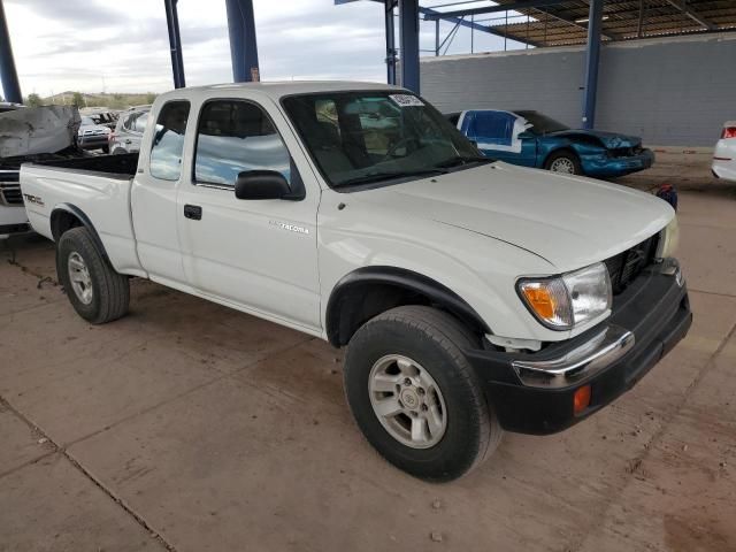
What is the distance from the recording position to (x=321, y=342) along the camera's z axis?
4441 millimetres

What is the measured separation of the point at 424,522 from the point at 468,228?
129 cm

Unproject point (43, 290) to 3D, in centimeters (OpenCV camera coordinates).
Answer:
(-329, 15, 592)

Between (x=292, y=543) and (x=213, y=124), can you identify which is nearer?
(x=292, y=543)

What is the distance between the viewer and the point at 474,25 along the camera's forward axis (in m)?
22.6

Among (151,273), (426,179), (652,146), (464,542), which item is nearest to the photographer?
(464,542)

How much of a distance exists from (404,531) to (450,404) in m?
0.58

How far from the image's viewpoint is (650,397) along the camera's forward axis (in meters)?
3.45

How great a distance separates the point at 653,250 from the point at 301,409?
7.10 feet

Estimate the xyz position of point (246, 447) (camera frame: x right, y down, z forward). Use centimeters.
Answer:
(-64, 91, 311)

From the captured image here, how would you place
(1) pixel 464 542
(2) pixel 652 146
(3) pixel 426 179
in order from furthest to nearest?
(2) pixel 652 146
(3) pixel 426 179
(1) pixel 464 542

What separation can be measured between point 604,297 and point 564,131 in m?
8.98

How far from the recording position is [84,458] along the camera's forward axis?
305 centimetres

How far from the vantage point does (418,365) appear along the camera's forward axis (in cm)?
258

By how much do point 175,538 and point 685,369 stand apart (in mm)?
3166

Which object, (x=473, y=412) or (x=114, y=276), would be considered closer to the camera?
(x=473, y=412)

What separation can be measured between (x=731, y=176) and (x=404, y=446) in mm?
8275

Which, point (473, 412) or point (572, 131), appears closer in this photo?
point (473, 412)

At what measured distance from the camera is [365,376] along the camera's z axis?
9.26 ft

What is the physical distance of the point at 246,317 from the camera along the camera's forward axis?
493 centimetres

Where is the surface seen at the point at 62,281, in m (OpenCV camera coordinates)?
(-2.58, 0.04, 4.95)

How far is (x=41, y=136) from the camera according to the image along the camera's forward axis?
25.5 ft

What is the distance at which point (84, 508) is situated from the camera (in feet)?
8.77
